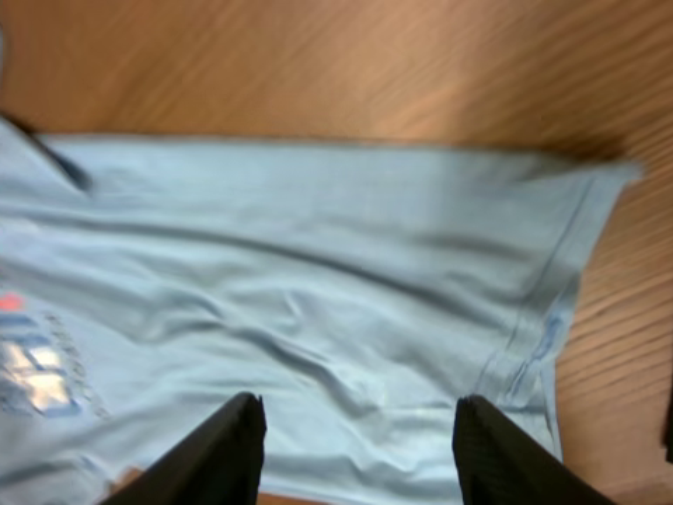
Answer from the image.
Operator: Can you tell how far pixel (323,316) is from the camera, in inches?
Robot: 13
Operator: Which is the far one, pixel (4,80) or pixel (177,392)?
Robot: pixel (177,392)
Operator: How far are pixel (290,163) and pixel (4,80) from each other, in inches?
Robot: 9
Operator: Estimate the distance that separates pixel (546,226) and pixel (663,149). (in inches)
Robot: 3
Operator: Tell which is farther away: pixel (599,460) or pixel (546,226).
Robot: pixel (599,460)
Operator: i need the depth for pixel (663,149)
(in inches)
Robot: 9
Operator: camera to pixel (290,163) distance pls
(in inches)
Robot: 12
